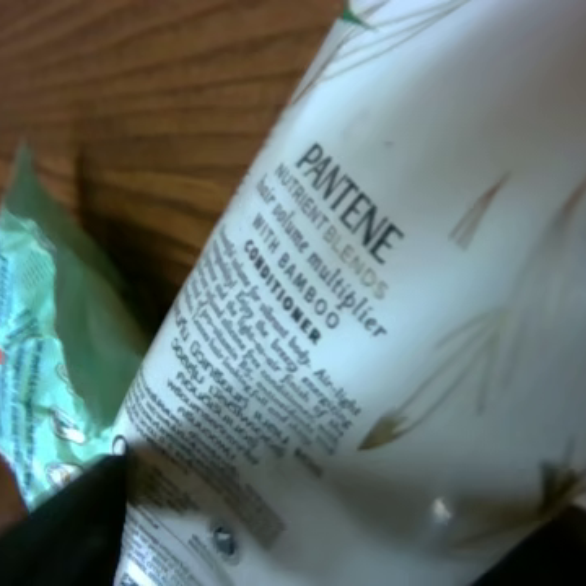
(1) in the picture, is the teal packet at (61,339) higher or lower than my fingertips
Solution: Higher
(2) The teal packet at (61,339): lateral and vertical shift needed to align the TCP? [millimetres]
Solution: Left by 49 millimeters, up by 14 millimeters
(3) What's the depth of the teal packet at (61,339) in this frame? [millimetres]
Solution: Approximately 115 millimeters
